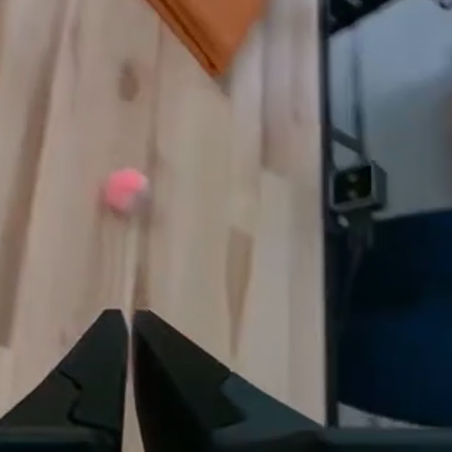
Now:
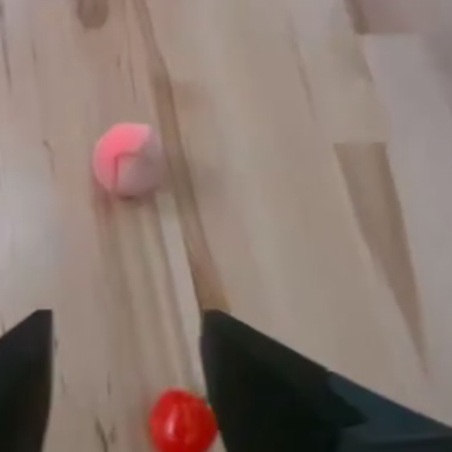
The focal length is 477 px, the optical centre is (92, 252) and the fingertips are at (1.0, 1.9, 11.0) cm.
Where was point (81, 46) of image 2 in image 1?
[116, 108]
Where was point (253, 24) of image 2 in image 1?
[210, 137]
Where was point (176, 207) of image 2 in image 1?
[138, 229]
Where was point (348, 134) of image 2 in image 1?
[237, 224]
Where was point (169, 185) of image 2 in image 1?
[138, 214]
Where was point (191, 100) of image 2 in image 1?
[164, 170]
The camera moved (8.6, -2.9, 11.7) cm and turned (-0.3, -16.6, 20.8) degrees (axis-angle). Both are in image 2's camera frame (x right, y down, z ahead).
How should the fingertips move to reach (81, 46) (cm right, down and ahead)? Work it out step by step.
In image 1: (116, 108)
Lens distortion: small
Corrected for the turn = (116, 108) rotated by (0.3, 16.6, -20.8) degrees = (200, 75)
Shift in x = 200 - 81 = 119 px
Pixels from centre = 200 - 92 = 108 px
Depth = (focal length * move right - pixels from centre * move ahead) / shift = (477 * 8.6 - 108 * 11.7) / 119 = (4102.2 - 1263.6) / 119 = 2838.6 / 119 = 23.9 cm
Right of the camera = (x - centre x) * depth / focal length = (81 - 92) * 23.9 / 477 = -0.6 cm
Down from the camera = (y - centre y) * depth / focal length = (46 - 252) * 23.9 / 477 = -10.3 cm
Offset = (right, down, depth) - fingertips = (-0.6, -10.3, 23.9) - (1.0, 1.9, 11.0) = (-1.6, -12.2, 12.9) cm
Between the fingers? no
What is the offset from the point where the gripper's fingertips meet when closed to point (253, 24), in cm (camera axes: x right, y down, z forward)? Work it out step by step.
In image 1: (210, 137)
Lens distortion: small
Corrected for the turn = (210, 137) rotated by (0.3, 16.6, -20.8) degrees = (312, 57)
Shift in x = 312 - 253 = 59 px
Pixels from centre = 312 - 92 = 220 px
Depth = (focal length * move right - pixels from centre * move ahead) / shift = (477 * 8.6 - 220 * 11.7) / 59 = (4102.2 - 2574) / 59 = 1528.2 / 59 = 25.9 cm
Right of the camera = (x - centre x) * depth / focal length = (253 - 92) * 25.9 / 477 = 8.7 cm
Down from the camera = (y - centre y) * depth / focal length = (24 - 252) * 25.9 / 477 = -12.4 cm
Offset = (right, down, depth) - fingertips = (8.7, -12.4, 25.9) - (1.0, 1.9, 11.0) = (7.7, -14.3, 14.9) cm
Between the fingers? no
